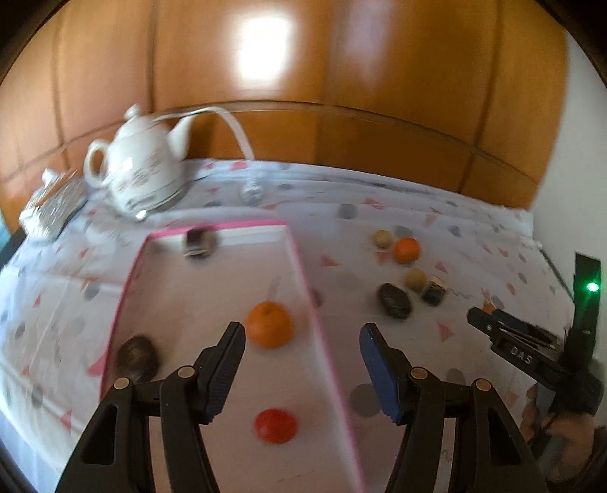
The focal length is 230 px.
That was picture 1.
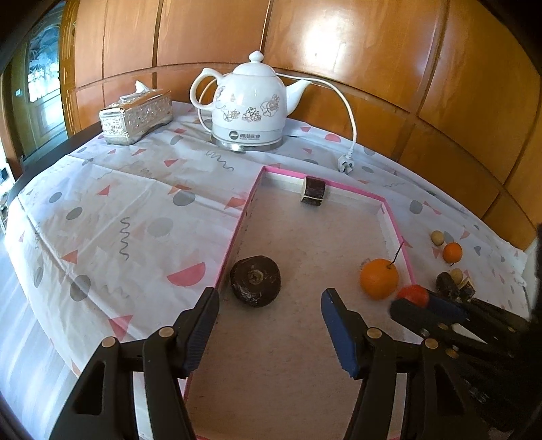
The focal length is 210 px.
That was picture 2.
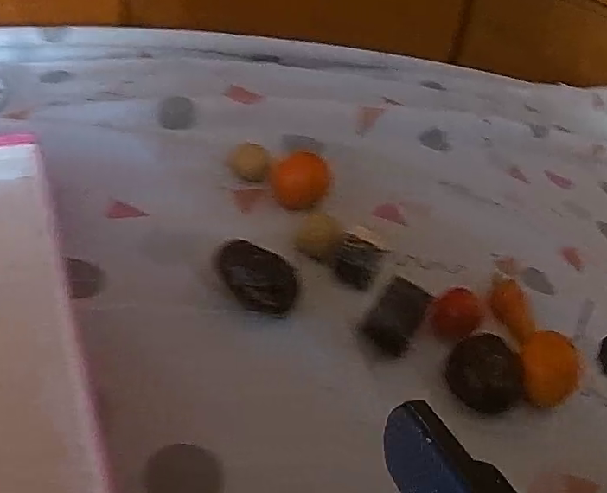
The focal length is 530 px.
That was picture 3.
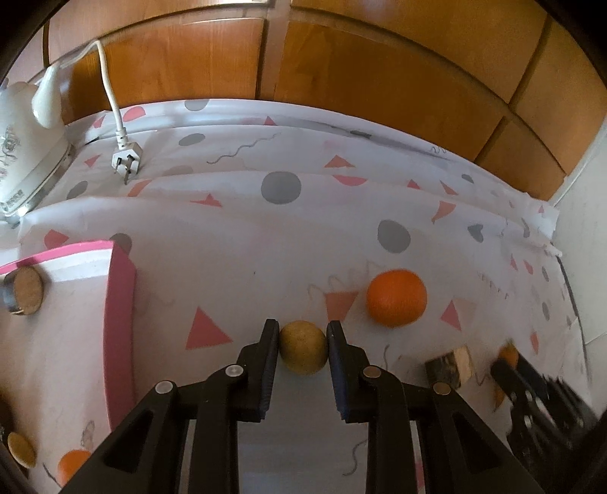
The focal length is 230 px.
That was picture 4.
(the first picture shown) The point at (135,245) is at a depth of 276 mm.
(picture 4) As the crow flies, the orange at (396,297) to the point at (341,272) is 47 mm.
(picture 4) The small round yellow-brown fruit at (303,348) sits 100 mm from the camera.
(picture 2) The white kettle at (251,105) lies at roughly 305 mm from the camera.
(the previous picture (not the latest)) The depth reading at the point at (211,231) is 311 mm.
